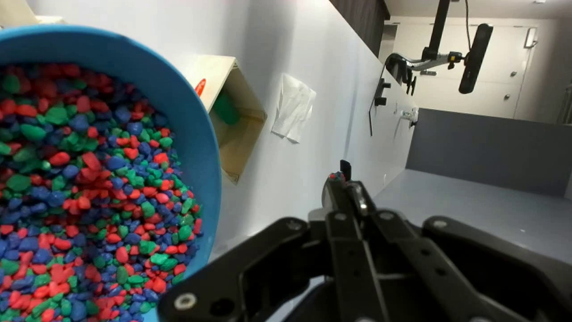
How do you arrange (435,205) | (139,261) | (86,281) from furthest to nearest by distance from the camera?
(435,205) > (139,261) > (86,281)

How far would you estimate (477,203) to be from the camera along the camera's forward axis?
2458 mm

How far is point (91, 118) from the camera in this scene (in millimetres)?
155

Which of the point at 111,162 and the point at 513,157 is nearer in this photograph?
the point at 111,162

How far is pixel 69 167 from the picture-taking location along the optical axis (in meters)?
0.155

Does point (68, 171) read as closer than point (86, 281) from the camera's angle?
Yes

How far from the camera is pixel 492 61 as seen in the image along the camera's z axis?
453.2 centimetres

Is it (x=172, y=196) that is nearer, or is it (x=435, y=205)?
(x=172, y=196)

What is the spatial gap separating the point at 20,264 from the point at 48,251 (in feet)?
0.046

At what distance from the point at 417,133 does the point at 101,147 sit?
12.360 ft

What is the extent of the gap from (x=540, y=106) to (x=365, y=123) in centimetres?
428.3

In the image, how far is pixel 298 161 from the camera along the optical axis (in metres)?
0.844

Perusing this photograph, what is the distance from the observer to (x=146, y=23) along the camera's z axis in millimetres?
369

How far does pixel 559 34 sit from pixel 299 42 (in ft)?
16.922

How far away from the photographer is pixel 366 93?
4.445ft

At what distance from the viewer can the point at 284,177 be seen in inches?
31.07

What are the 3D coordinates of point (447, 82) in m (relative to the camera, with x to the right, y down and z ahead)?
(2.307, -1.183, 4.759)

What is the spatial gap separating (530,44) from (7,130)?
18.402ft

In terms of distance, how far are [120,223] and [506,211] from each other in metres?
2.771

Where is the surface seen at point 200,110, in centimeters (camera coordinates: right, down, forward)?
(-5.2, -3.2, 19.6)

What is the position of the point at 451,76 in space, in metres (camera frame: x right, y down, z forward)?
(2.351, -1.260, 4.732)

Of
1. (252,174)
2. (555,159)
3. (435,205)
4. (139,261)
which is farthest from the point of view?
(555,159)

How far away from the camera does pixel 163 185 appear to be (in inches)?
7.51
